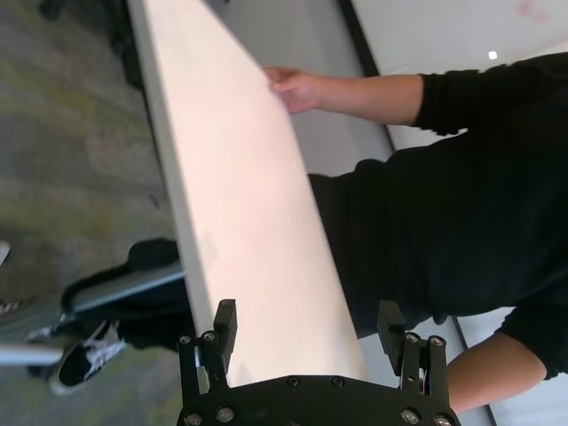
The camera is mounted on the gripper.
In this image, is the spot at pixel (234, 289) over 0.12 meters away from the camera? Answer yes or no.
Yes

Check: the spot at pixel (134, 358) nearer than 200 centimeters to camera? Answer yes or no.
Yes

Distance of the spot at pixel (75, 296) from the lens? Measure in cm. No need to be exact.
53 centimeters

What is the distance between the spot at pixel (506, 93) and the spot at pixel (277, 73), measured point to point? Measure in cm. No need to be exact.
41 centimeters

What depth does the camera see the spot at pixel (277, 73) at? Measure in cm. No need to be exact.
63 centimeters

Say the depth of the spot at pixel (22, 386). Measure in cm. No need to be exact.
83 centimeters

